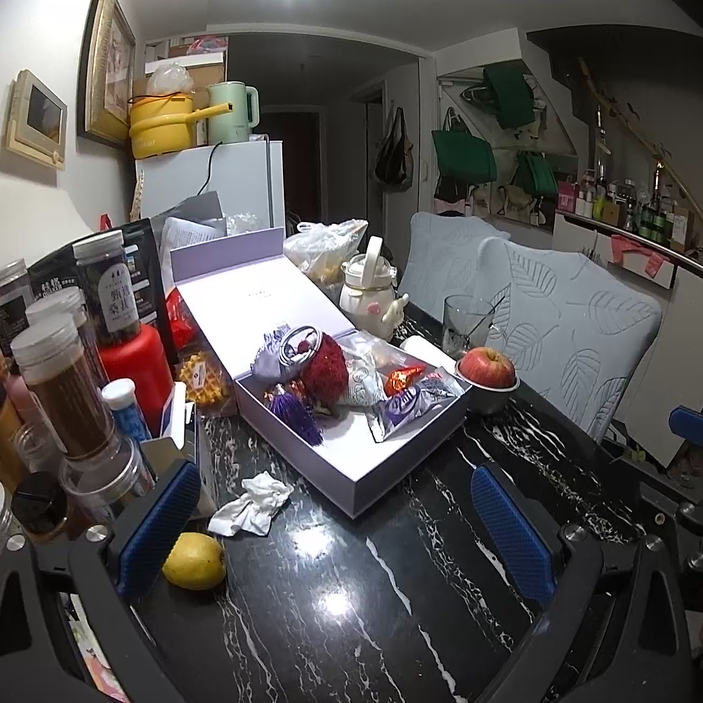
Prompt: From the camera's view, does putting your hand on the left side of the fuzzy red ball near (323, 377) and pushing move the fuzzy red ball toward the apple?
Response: yes

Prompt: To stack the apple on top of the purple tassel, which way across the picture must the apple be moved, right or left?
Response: left

